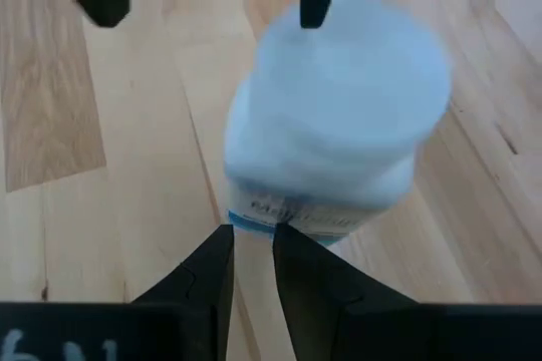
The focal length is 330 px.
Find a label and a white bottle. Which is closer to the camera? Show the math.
Label: at (264, 209), depth ≈ 10.4 cm
White bottle: at (337, 109), depth ≈ 6.9 cm
Compare the depths: 6.9 < 10.4
Answer: white bottle
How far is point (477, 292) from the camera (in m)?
0.13
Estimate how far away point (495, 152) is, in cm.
15.3
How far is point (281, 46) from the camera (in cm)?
7.1
